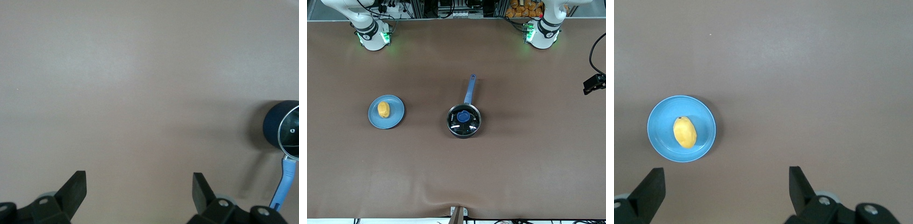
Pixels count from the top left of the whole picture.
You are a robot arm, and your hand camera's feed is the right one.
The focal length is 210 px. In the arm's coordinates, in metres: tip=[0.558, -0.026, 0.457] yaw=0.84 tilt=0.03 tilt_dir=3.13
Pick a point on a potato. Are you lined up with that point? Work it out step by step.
Potato: at (685, 132)
Going straight down, the gripper lands at: (738, 99)
Offset right in the image ≈ -0.142 m
Offset up in the image ≈ -0.081 m
Image right, in the arm's axes = (cos(yaw), sin(yaw)) = (cos(0.84), sin(0.84)) = (0.667, 0.745)
Image up, in the arm's axes = (-sin(yaw), cos(yaw)) = (-0.745, 0.667)
Move = offset right · image right + offset up · image up = -0.142 · (0.667, 0.745) + (-0.081) · (-0.745, 0.667) = (-0.034, -0.160) m
New position = tip + move = (0.558, -0.026) + (-0.034, -0.160) = (0.524, -0.186) m
Length of the move = √((-0.034)² + (-0.160)²) = 0.164 m
Lined up (within 0.02 m)? 0.164 ≥ 0.02, so no
